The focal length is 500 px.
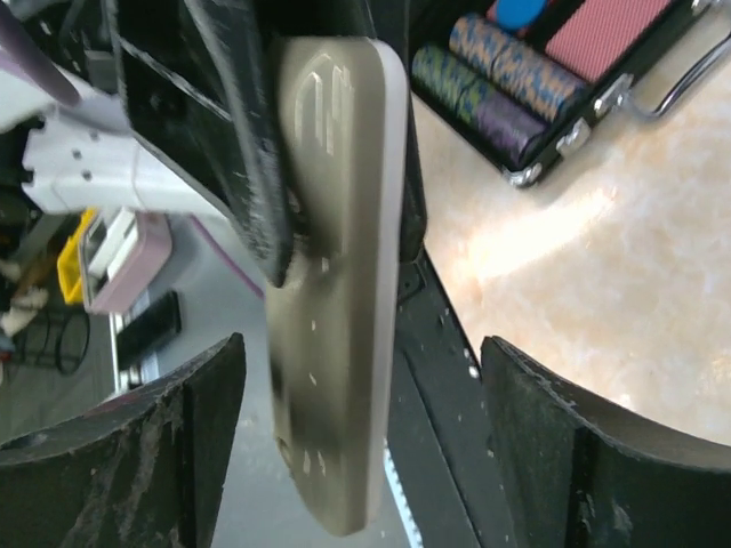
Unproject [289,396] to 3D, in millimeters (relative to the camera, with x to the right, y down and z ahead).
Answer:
(-20, 33, 132)

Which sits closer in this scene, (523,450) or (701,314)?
(523,450)

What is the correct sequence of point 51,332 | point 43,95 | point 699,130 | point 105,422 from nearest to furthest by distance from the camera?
point 105,422 < point 43,95 < point 699,130 < point 51,332

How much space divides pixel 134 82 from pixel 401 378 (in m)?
0.393

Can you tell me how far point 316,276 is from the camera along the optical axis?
108mm

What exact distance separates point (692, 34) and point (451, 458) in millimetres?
403

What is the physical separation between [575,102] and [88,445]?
1.383 feet

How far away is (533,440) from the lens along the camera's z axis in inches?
3.98

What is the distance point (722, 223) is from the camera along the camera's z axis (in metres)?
0.348

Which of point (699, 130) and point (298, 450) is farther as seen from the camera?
point (699, 130)

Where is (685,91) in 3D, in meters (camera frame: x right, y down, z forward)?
(0.254, -0.144, 0.382)

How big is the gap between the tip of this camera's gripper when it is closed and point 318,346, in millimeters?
35

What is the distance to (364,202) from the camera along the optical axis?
3.79 inches

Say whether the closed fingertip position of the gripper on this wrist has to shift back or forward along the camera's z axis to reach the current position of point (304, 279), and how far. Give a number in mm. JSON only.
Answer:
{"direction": "back", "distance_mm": 37}

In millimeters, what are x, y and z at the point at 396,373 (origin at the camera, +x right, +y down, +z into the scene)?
(31, 98, 486)

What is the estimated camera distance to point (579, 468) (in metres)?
0.079

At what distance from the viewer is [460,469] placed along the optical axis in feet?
1.403

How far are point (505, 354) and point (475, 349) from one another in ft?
1.095

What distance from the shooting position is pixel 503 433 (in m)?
0.125

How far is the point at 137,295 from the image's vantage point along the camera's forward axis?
83.1 cm

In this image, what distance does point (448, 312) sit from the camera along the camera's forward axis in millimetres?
469

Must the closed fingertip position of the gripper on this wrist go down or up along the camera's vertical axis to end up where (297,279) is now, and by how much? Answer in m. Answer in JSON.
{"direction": "up", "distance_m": 0.020}

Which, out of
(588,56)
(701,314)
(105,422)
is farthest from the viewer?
(588,56)

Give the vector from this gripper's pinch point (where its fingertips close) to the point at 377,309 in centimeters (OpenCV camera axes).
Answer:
(0.3, -1.4, -4.2)

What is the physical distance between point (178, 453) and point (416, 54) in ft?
1.625

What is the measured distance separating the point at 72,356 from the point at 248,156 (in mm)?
3101

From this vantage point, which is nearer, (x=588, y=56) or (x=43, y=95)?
(x=43, y=95)
